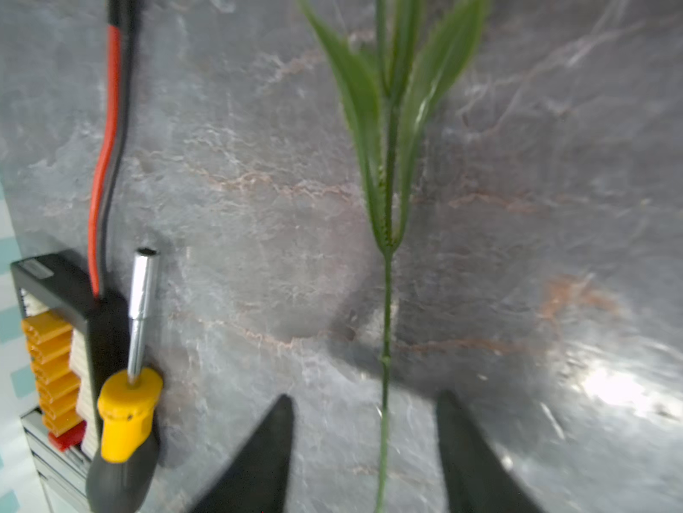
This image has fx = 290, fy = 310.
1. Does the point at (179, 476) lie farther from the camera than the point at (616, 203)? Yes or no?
yes
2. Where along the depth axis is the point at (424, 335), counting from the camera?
9.3 cm
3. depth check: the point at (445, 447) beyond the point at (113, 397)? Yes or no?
no
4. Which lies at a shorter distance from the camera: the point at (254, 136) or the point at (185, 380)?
the point at (254, 136)
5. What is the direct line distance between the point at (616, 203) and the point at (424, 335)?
6.0 cm
